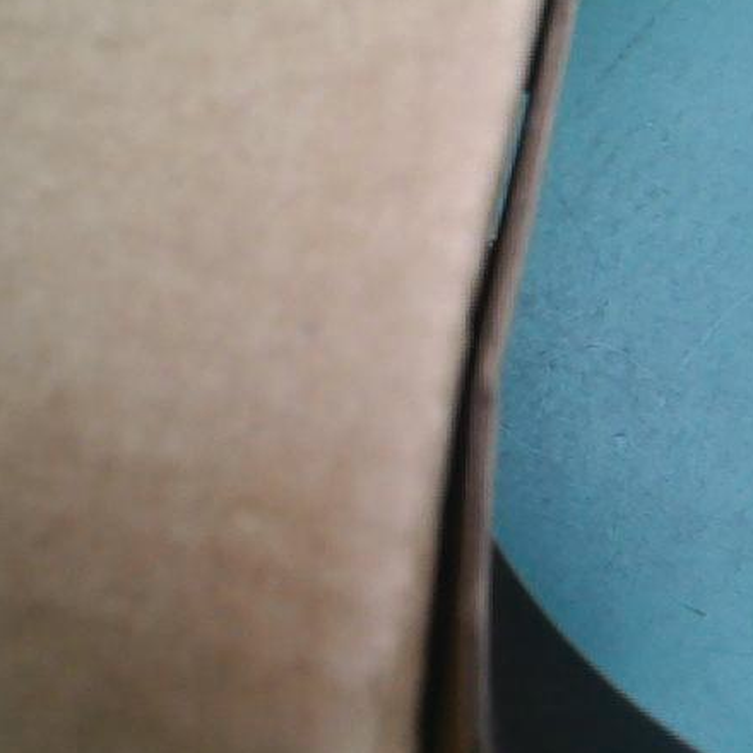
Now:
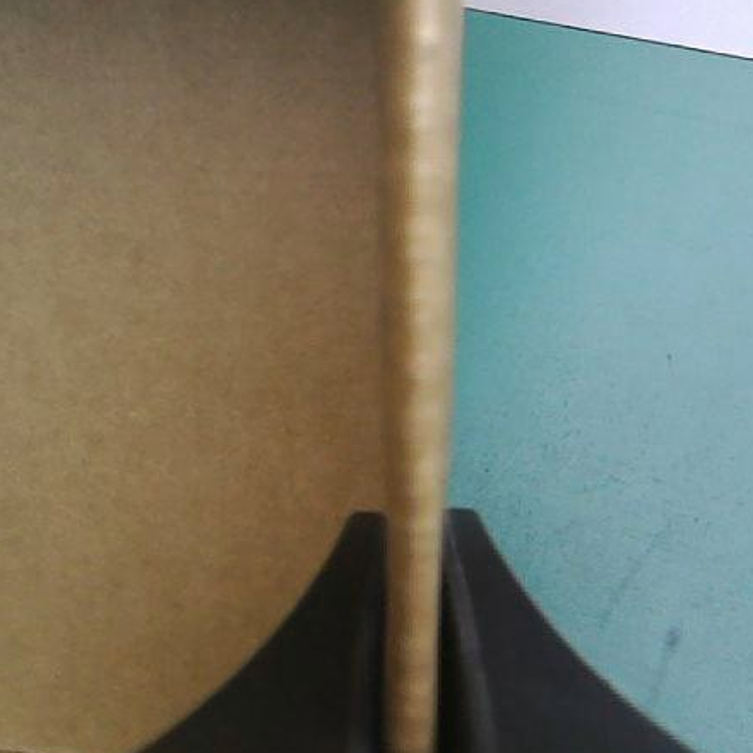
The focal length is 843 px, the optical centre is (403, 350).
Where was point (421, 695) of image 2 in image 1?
moved
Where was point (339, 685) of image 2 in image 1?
on the gripper
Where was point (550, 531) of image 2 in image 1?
out of view
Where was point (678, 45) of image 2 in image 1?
out of view
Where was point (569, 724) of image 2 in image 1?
on the gripper
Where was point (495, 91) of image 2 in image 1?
out of view
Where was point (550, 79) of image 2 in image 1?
out of view
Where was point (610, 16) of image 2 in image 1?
out of view
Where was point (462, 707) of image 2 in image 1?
on the gripper
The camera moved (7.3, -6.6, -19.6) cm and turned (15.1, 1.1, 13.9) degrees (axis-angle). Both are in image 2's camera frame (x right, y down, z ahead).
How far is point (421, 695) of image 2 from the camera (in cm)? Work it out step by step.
In image 1: it moved, so can't triangulate
Estimated depth ≈ 9.3 cm
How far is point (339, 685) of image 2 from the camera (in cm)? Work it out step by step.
In image 1: it moves with the camera, so can't triangulate
Estimated depth ≈ 7.6 cm
